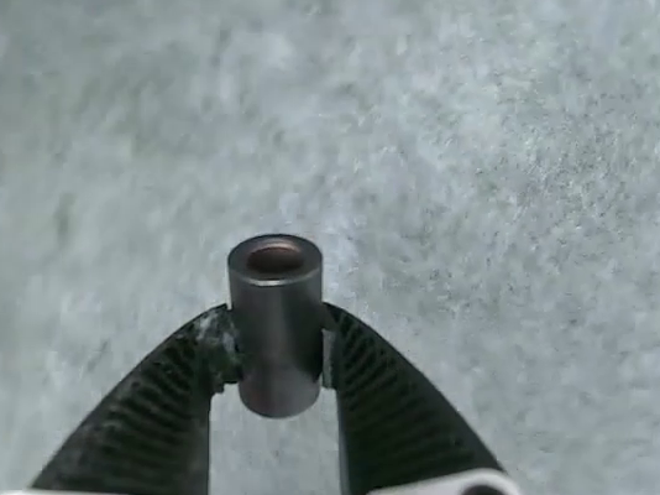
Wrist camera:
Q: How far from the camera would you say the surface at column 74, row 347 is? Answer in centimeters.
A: Roughly 18.5 centimeters.
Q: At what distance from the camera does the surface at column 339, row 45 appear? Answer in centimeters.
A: Roughly 18.0 centimeters.
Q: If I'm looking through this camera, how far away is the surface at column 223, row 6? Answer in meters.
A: Roughly 0.169 meters.
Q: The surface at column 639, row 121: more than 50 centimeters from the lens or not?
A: No.
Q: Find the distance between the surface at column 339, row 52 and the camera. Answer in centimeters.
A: Roughly 18.0 centimeters.
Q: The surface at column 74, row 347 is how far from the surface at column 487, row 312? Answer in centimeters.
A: Roughly 15.0 centimeters.
